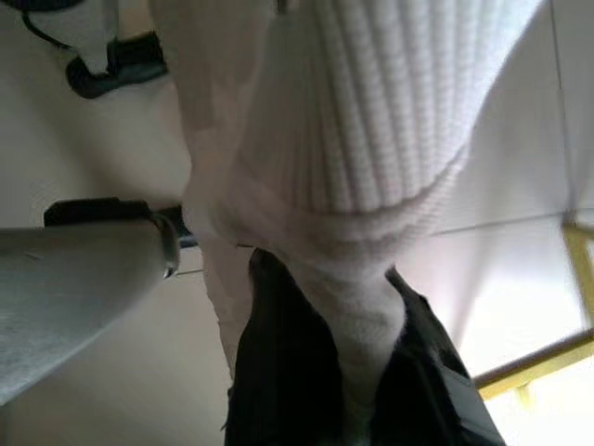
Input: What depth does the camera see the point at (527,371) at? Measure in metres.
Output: 0.633 m.
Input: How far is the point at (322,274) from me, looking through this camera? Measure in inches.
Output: 2.3 in.
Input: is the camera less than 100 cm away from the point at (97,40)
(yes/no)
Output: Yes.
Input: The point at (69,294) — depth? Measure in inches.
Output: 6.8 in.
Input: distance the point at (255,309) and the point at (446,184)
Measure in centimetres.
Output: 4.0 cm.
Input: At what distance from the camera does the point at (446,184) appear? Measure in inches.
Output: 2.4 in.
